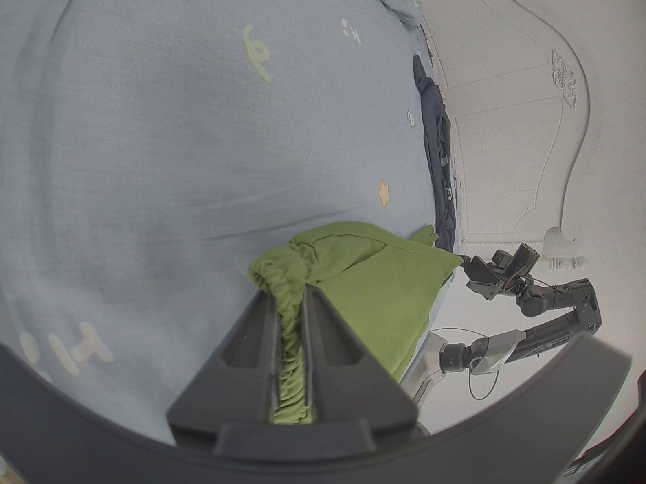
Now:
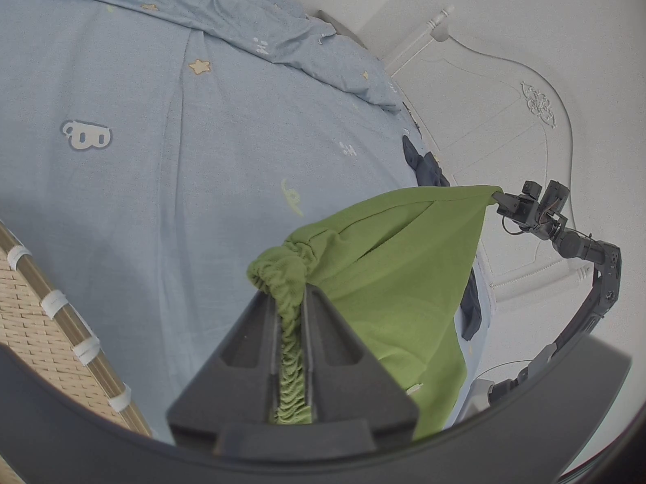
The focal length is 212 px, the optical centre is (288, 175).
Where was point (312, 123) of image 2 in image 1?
out of view
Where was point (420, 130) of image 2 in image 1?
[433, 60]
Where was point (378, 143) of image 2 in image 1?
[388, 45]
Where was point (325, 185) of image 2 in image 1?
[312, 56]
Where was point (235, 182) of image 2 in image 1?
[165, 9]
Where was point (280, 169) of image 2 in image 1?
[247, 12]
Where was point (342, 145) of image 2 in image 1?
[345, 24]
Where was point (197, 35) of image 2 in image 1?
out of view
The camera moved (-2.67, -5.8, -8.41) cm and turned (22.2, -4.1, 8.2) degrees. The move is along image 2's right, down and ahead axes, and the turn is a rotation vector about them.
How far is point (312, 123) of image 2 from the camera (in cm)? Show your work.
Same point in image 1: out of view, so can't triangulate
Estimated depth ≈ 38.3 cm
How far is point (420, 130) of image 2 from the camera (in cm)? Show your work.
Same point in image 1: (433, 60)
Lens distortion: too large to triangulate
Estimated depth ≈ 97.1 cm
